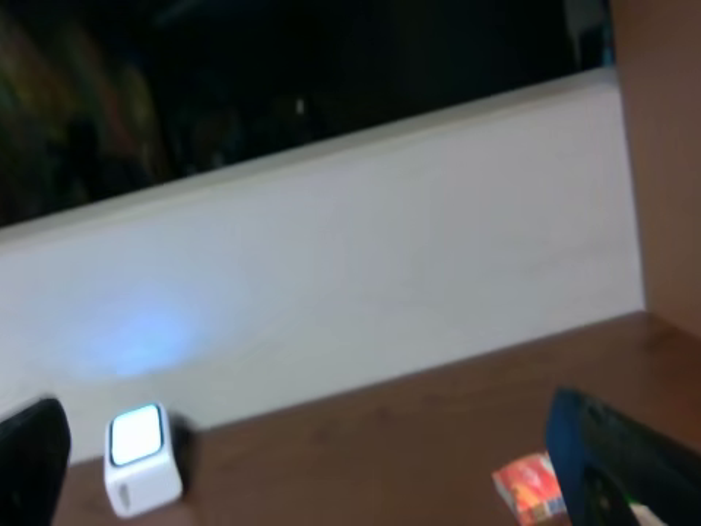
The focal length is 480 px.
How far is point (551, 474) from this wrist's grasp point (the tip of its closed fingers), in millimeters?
487

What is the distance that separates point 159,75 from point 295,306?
372 mm

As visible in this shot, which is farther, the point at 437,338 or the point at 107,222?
the point at 437,338

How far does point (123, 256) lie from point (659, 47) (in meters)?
0.748

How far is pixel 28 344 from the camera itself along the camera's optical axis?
637mm

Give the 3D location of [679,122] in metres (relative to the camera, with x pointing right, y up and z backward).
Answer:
(0.413, 0.178, -0.640)

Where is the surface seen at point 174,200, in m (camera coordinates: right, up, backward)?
(-0.239, 0.084, -0.620)

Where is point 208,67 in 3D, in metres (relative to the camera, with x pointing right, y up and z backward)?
(-0.195, 0.267, -0.628)

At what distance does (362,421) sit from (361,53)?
51.4 centimetres

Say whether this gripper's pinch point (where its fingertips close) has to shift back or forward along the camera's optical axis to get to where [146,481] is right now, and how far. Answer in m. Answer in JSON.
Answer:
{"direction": "forward", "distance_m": 0.463}

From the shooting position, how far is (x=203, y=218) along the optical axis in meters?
0.632

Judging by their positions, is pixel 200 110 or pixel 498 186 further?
pixel 498 186

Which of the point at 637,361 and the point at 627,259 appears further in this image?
the point at 627,259

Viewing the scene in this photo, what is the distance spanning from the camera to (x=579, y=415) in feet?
0.295

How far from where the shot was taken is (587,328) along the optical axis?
0.794 meters

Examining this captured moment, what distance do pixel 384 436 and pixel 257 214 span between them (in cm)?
34.2

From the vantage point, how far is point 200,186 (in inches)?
24.65

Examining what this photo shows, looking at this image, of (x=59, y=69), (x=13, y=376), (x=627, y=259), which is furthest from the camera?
(x=627, y=259)

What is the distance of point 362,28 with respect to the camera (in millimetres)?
654

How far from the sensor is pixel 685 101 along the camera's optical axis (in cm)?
62.2

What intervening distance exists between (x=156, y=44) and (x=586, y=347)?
75.0 cm

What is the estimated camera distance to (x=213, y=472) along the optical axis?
0.617 metres

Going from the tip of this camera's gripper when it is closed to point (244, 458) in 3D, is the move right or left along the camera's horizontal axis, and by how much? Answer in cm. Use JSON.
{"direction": "left", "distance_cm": 13.5}

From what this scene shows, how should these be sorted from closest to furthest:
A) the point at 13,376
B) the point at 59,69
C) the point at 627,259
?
the point at 59,69 → the point at 13,376 → the point at 627,259

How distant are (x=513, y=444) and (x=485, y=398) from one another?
3.77 inches

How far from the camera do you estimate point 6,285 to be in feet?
1.999

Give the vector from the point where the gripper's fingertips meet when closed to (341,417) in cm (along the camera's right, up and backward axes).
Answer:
(-0.5, -18.7, -59.0)
